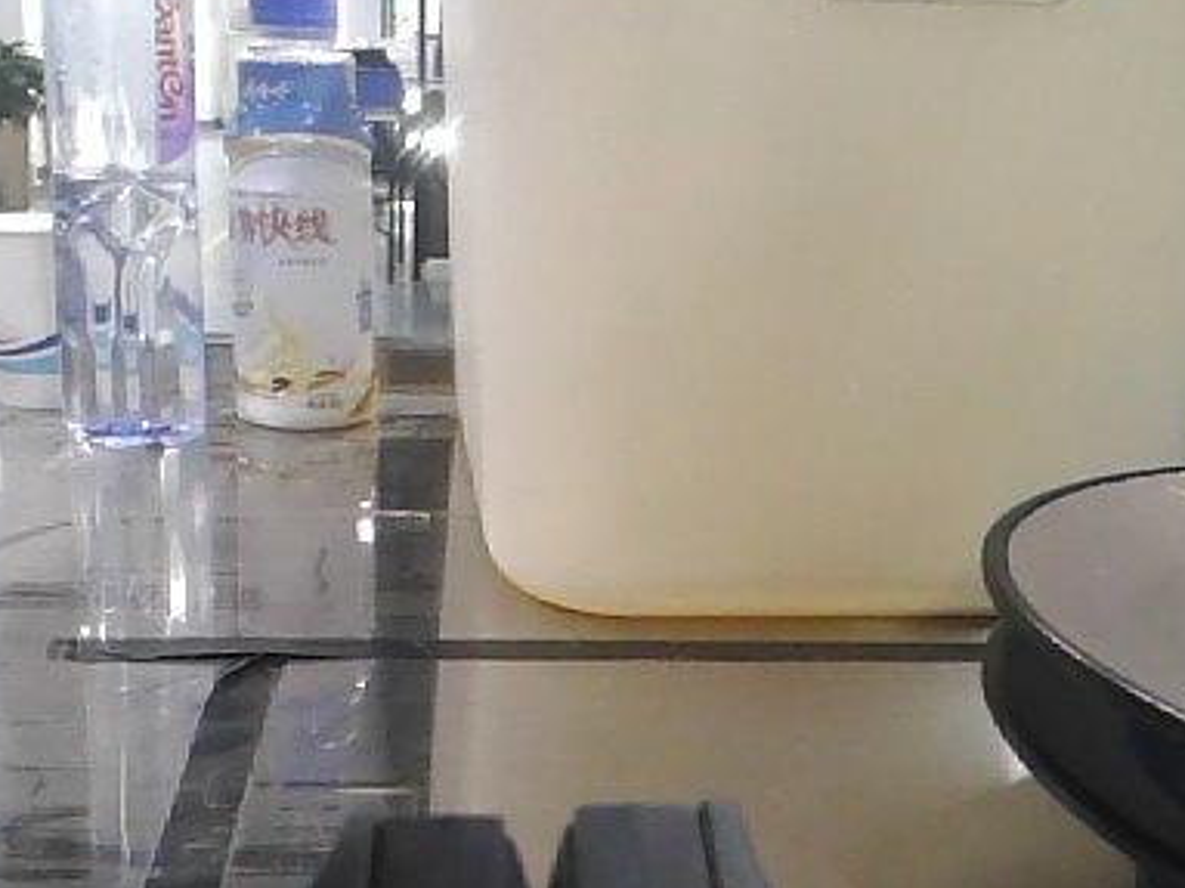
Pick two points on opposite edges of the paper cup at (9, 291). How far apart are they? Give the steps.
Real span ~ 8.5 cm
Endpoints: (5, 216), (16, 407)
Span in pixels = sqrt((16 - 5)**2 + (407 - 216)**2) = 191 px
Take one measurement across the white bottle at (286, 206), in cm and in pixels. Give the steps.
Real span ~ 5.9 cm
Endpoints: (229, 209), (368, 204)
Span in pixels = sqrt((368 - 229)**2 + (209 - 204)**2) = 139 px
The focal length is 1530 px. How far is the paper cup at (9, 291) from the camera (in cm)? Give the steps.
Distance = focal length * real span / span in pixels = 1530 * 8.5 / 191 = 68.1 cm
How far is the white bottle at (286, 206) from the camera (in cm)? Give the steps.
Distance = focal length * real span / span in pixels = 1530 * 5.9 / 139 = 64.9 cm
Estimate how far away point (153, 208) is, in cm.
61.2
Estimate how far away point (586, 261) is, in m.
0.423
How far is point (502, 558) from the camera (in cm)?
47.5
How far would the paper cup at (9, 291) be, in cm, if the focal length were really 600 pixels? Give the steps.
Distance = focal length * real span / span in pixels = 600 * 8.5 / 191 = 26.7 cm
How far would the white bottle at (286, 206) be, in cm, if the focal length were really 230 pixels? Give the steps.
Distance = focal length * real span / span in pixels = 230 * 5.9 / 139 = 9.8 cm
